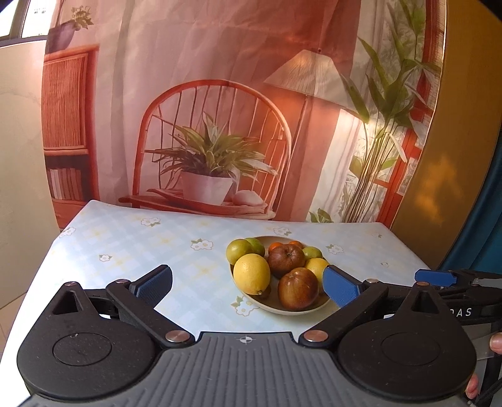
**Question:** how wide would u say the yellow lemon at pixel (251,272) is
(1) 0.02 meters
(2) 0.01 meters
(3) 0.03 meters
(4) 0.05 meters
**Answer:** 4

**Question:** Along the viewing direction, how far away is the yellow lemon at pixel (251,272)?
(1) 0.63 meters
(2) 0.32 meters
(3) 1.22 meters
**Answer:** 2

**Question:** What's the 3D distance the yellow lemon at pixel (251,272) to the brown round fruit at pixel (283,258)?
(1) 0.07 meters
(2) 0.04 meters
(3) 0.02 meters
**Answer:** 1

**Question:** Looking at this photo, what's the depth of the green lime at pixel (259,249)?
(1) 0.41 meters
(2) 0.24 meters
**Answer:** 1

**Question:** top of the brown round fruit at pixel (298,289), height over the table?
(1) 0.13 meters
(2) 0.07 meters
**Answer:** 2

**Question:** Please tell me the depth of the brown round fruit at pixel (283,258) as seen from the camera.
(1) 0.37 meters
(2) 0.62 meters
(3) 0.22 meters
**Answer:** 1

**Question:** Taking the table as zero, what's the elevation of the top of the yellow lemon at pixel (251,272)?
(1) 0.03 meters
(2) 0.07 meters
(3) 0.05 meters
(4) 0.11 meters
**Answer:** 2

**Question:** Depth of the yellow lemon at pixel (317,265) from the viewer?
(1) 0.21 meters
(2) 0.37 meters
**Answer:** 2

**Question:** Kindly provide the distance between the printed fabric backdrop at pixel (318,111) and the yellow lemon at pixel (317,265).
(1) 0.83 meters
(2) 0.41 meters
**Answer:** 2

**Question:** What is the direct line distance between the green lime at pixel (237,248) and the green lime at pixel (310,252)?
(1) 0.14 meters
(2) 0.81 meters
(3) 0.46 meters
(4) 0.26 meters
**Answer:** 1

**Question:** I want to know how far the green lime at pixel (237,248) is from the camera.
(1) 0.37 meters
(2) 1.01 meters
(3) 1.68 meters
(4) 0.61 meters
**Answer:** 1

